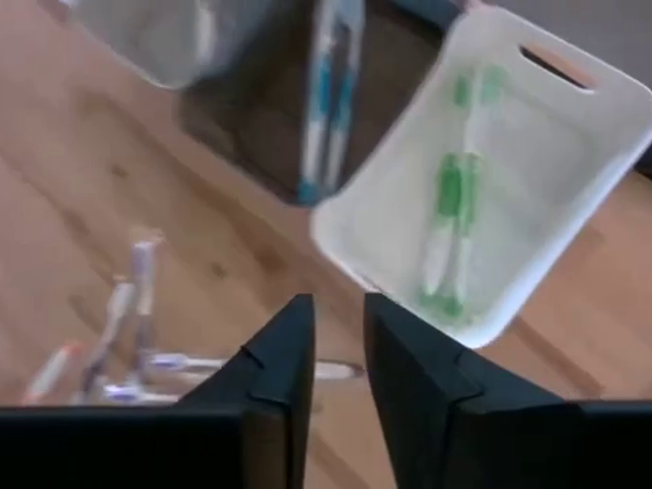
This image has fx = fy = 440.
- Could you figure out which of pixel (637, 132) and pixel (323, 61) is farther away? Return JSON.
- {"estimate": "pixel (323, 61)"}
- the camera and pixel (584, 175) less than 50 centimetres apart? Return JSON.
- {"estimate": true}
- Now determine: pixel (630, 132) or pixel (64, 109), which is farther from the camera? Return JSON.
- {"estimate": "pixel (64, 109)"}
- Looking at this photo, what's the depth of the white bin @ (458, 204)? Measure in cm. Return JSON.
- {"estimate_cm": 33.4}
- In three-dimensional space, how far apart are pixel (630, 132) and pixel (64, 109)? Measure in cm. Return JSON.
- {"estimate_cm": 49.1}
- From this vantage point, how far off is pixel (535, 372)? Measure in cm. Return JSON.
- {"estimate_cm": 33.5}
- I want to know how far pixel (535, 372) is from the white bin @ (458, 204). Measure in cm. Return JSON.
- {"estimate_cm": 13.8}
